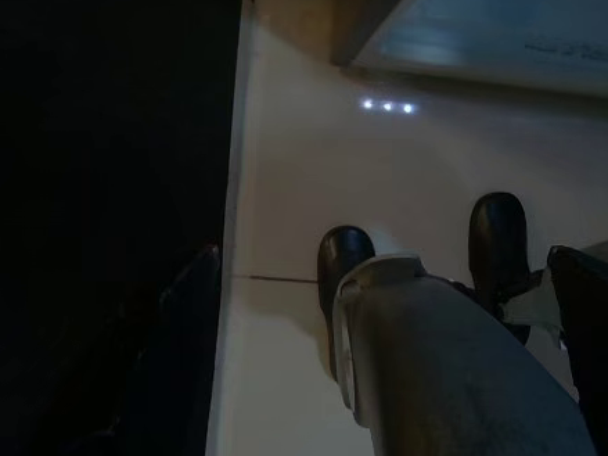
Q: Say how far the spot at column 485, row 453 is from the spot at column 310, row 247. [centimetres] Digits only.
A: 48.9
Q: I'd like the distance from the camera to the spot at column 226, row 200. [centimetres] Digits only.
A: 59.2
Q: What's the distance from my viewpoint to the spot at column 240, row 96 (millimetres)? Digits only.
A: 596
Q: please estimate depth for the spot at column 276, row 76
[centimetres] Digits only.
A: 59.9
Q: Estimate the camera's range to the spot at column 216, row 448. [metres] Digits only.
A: 0.628
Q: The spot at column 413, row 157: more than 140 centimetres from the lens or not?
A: no
